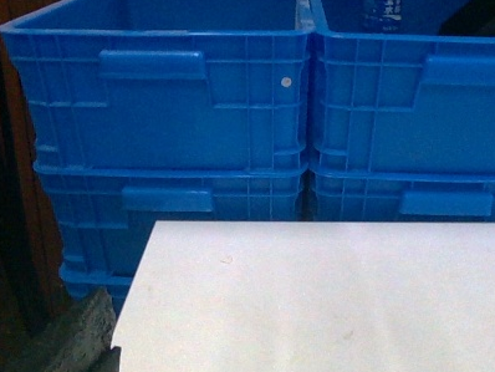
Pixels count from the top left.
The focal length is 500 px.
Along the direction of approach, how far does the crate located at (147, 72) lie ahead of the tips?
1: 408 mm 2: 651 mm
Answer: 1
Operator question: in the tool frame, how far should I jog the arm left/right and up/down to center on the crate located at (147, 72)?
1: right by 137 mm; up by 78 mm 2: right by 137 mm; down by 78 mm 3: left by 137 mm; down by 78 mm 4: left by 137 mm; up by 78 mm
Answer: 3
